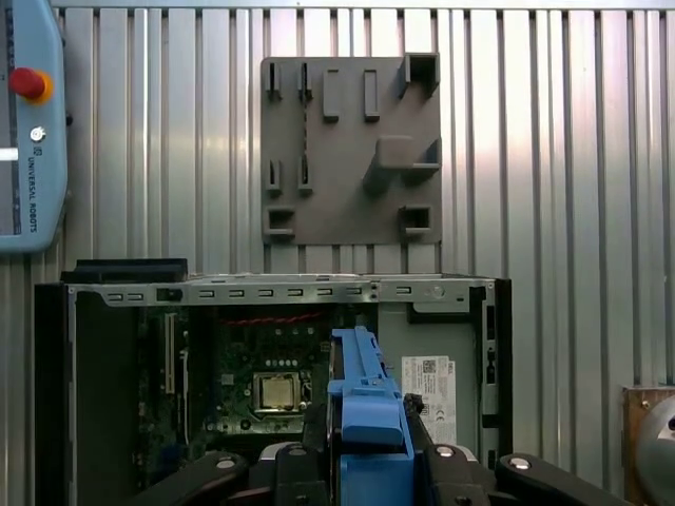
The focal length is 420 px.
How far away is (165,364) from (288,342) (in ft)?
0.451

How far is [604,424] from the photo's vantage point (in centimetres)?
49.0

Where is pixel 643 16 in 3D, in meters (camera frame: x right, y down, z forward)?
(0.368, -0.291, 0.497)

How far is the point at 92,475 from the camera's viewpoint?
34.2cm

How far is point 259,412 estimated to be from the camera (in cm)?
46.2

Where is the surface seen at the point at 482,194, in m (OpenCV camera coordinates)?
(0.171, -0.075, 0.491)

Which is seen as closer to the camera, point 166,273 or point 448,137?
point 166,273

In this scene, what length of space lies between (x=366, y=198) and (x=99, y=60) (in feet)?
1.153

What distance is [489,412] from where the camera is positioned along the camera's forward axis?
32.0cm

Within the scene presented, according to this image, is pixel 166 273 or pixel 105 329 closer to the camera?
pixel 166 273

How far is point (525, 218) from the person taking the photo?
0.491 metres

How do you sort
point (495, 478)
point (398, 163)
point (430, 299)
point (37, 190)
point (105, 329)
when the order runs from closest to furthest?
point (495, 478) < point (430, 299) < point (398, 163) < point (105, 329) < point (37, 190)

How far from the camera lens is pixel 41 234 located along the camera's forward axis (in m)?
0.436

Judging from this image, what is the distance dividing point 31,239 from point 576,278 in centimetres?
61.1

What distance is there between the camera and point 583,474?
0.490 metres

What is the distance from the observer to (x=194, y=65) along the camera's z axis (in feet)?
1.588

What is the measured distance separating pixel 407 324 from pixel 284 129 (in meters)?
0.274

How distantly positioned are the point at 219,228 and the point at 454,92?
31.8 centimetres

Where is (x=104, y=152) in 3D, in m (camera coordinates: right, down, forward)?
(-0.270, -0.122, 0.480)

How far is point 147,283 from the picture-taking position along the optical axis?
1.081ft

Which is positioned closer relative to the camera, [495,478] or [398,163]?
[495,478]

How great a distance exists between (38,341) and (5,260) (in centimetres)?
24.1

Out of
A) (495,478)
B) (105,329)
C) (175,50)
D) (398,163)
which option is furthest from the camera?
(175,50)
